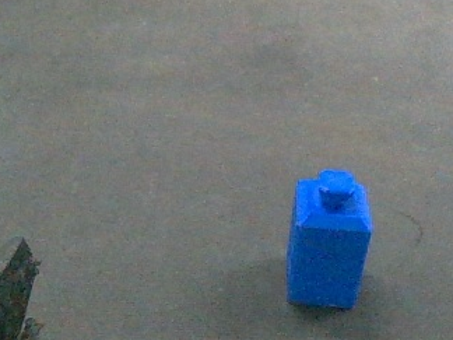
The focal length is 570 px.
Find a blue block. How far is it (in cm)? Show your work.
Position in the image: (332, 230)
Edge pixels: (289, 233), (369, 243)
Size in the image = √((369 − 289)² + (243 − 233)²) = 81 px
True size ≈ 4.8 cm
Depth = focal length × true size ÷ size in the image = 570 × 4.8 ÷ 81 = 33.8 cm
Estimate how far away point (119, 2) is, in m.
0.902
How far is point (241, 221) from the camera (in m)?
0.440
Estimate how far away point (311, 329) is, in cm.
35.5
